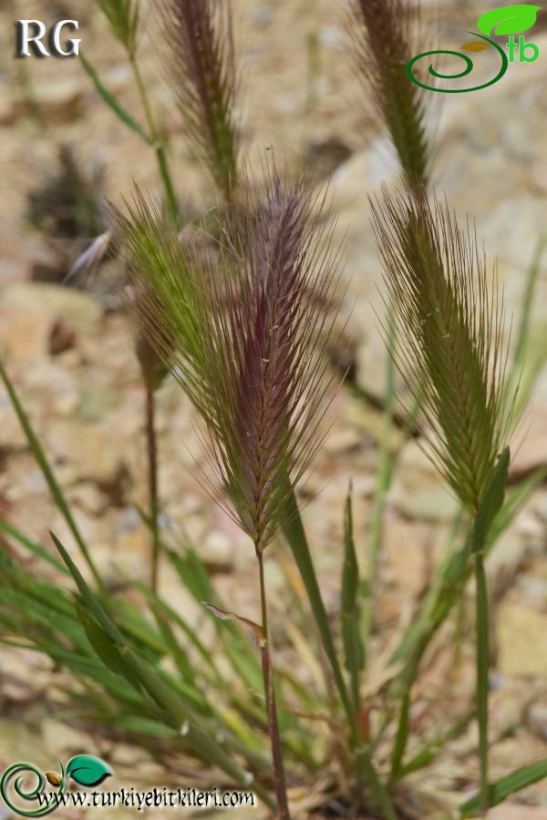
[INFO] farther from camera (the narrow grass leaf seen at (350, 607) vs the thin green stalk seen at (380, 491)): the thin green stalk
[INFO] required jaw opening for the thin green stalk seen at (380, 491): 0.003m
[INFO] the narrow grass leaf seen at (350, 607) measured width: 0.003m
[INFO] the narrow grass leaf seen at (350, 607) longest dimension: 0.043m
